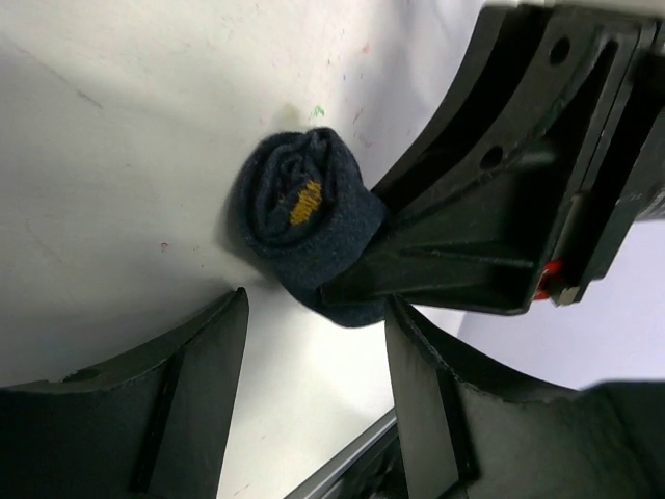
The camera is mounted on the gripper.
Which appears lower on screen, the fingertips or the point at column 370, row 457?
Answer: the point at column 370, row 457
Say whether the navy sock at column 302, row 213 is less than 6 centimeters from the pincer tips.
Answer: yes
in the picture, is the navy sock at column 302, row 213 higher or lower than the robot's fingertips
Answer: higher
